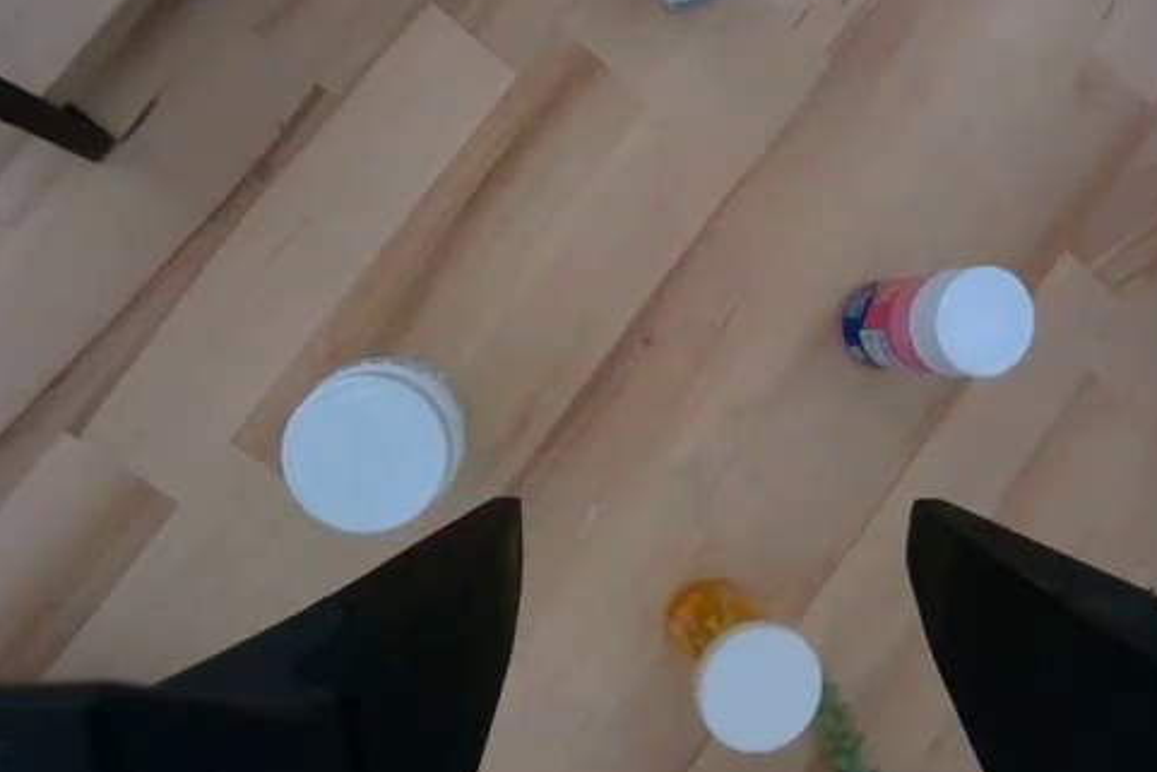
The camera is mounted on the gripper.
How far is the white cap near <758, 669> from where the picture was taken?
Looks like 27.4 centimetres.
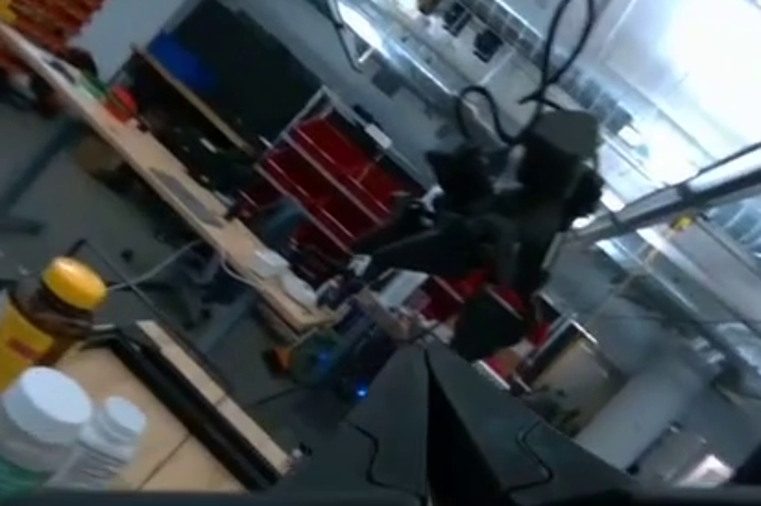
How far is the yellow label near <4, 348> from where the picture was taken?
Looks like 45.9 centimetres.
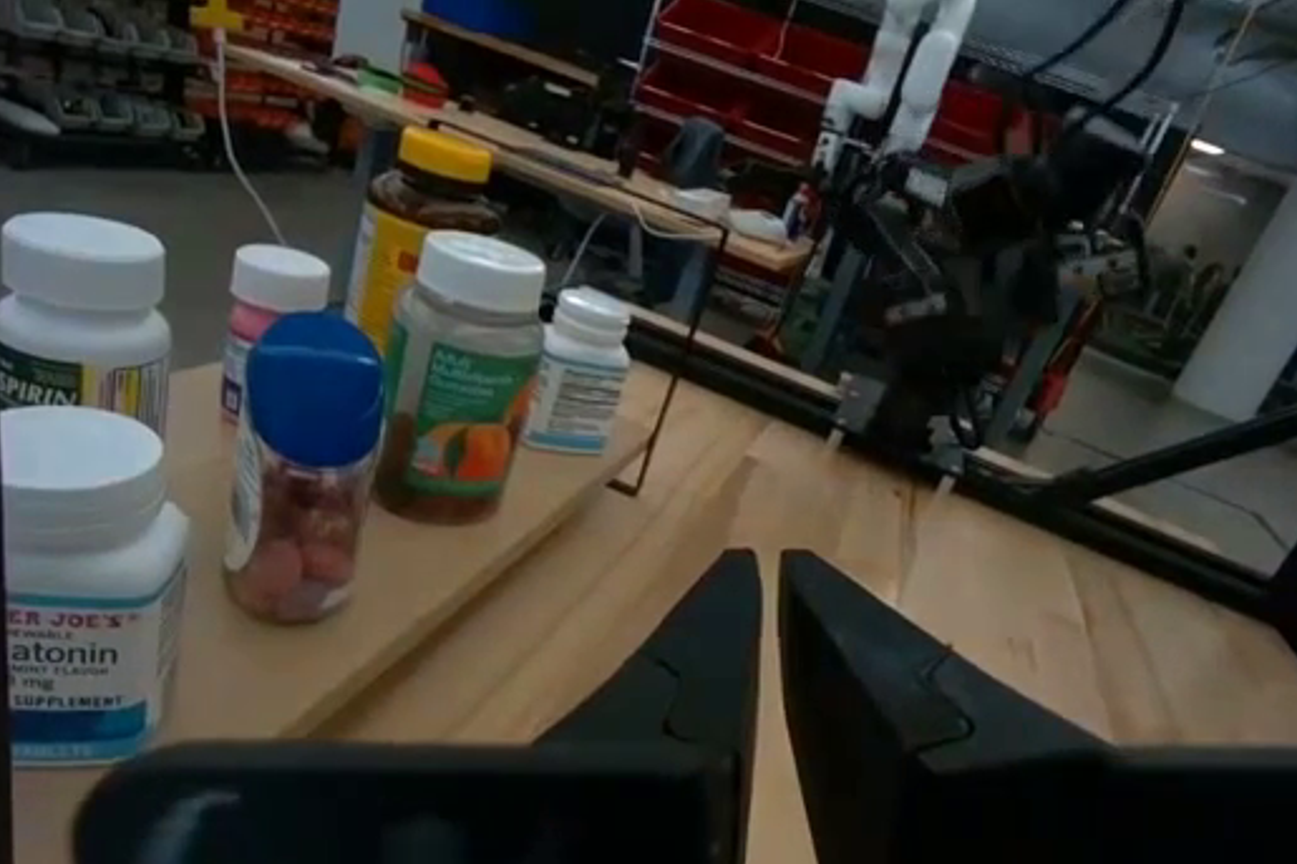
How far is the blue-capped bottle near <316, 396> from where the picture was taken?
Looks like 24.6 centimetres.
